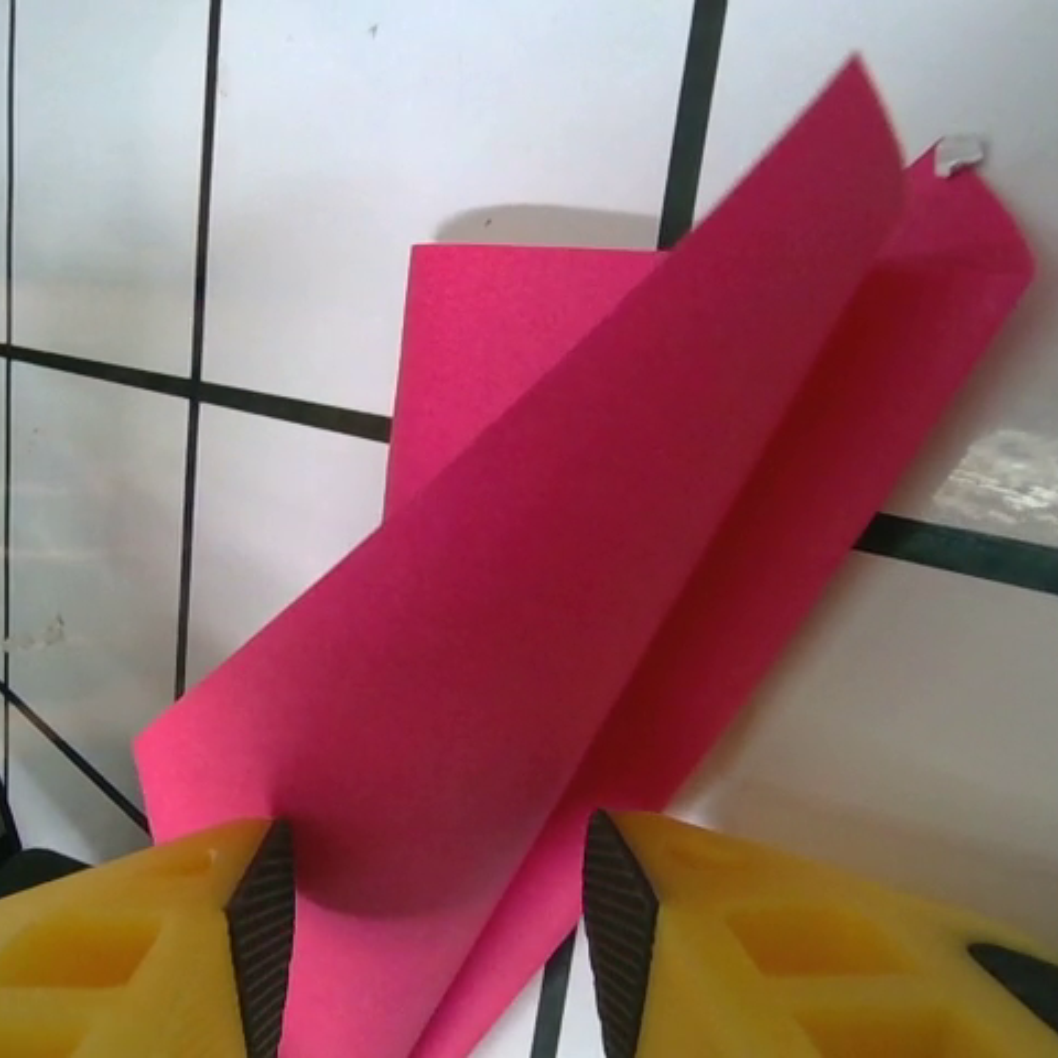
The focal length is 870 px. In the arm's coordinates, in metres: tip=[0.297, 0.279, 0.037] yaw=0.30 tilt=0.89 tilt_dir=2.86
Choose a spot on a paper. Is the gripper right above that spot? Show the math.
Paper: at (624, 435)
Where the gripper would land: (456, 852)
Gap right in the picture ~ 0.022 m
Gap up in the picture ~ 0.043 m
Picture right, in the arm's axes = (cos(yaw), sin(yaw)) = (cos(0.30), sin(0.30)) = (0.955, 0.296)
Picture up, in the arm's axes = (-sin(yaw), cos(yaw)) = (-0.296, 0.955)
Move = gap right * picture right + gap up * picture up = 0.022 * (0.955, 0.296) + 0.043 * (-0.296, 0.955) = (0.008, 0.048) m
New position = tip + move = (0.297, 0.279) + (0.008, 0.048) = (0.305, 0.327) m
Distance to move = sqrt(0.008**2 + 0.048**2) = 0.049 m
Lined up (within 0.02 m)? 0.049 >= 0.02, so no
